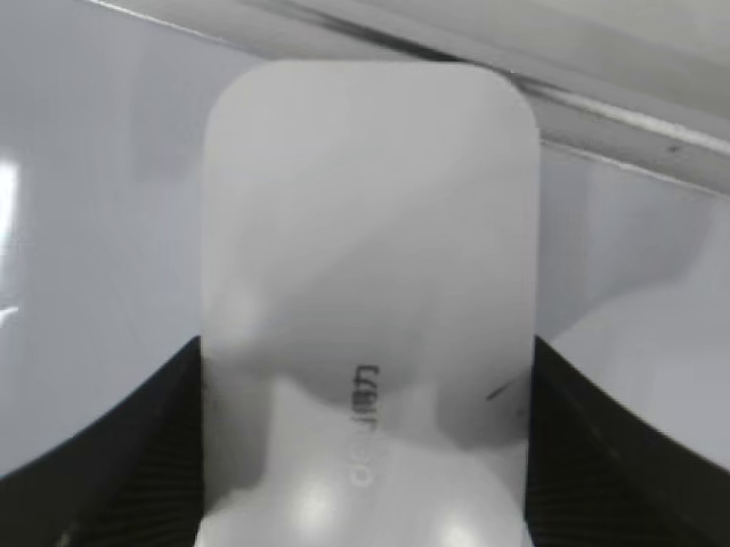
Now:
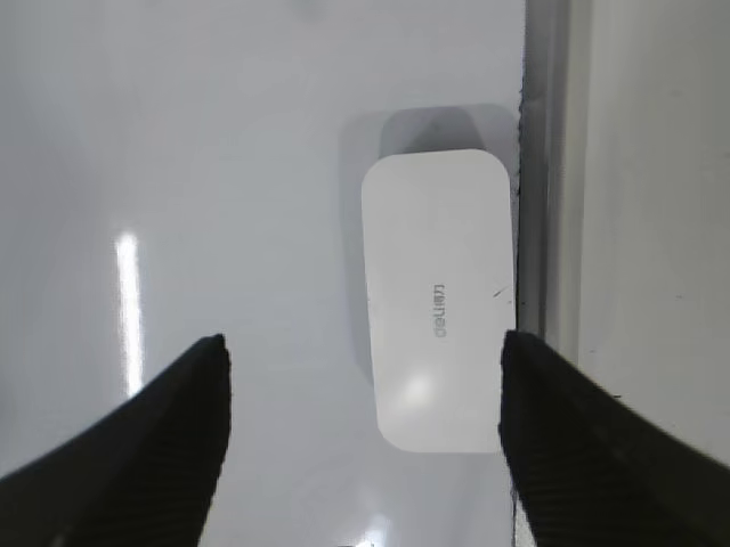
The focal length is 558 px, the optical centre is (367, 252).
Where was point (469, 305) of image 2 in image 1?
out of view
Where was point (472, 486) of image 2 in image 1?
out of view
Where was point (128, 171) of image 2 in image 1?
out of view
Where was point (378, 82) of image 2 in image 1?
out of view
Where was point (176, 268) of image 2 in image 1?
out of view
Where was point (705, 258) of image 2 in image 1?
out of view
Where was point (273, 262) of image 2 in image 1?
out of view
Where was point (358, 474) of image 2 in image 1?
out of view
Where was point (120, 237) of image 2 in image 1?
out of view
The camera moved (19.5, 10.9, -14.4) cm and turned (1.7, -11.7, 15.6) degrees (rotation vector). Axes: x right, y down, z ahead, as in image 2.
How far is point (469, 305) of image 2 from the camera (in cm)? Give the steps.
In image 1: out of view, so can't triangulate
Depth ≈ 24.0 cm
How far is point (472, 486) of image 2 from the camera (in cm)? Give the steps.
In image 1: out of view, so can't triangulate
Depth ≈ 27.0 cm
